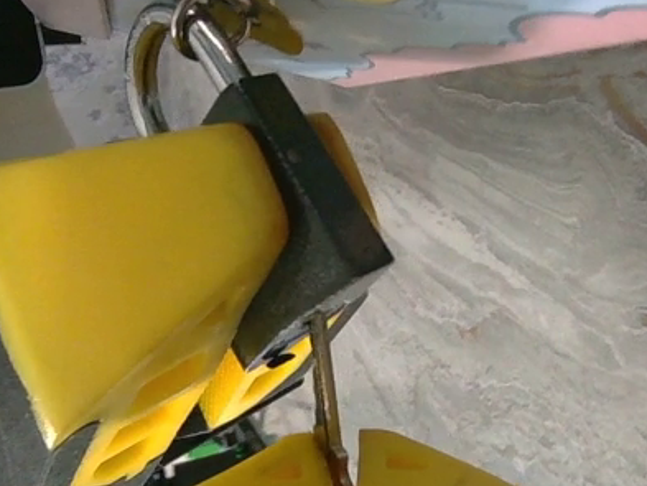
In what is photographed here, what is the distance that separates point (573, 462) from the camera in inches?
6.26

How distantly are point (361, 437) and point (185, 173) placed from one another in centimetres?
4.4

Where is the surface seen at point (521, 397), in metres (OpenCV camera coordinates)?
(0.054, 0.042, 0.176)

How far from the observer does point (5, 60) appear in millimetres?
139

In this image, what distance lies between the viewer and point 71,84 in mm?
703

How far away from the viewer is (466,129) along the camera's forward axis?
0.18 metres

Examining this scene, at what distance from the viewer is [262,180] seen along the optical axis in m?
0.07

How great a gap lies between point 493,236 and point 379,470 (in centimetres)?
11.0

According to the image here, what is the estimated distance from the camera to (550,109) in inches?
5.78

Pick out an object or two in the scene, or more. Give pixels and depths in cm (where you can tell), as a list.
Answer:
- dark grey padlock (311, 208): 7.3 cm
- thin key (325, 379)

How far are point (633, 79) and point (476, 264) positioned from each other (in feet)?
0.24

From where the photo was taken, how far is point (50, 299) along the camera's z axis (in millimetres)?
72

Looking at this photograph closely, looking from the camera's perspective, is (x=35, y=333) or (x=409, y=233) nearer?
(x=35, y=333)

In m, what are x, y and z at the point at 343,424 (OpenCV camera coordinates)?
(0.010, 0.088, 0.317)

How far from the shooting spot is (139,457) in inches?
3.92

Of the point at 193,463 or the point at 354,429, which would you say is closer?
the point at 354,429

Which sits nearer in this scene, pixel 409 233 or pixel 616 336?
pixel 616 336

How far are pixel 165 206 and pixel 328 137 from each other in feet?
0.08
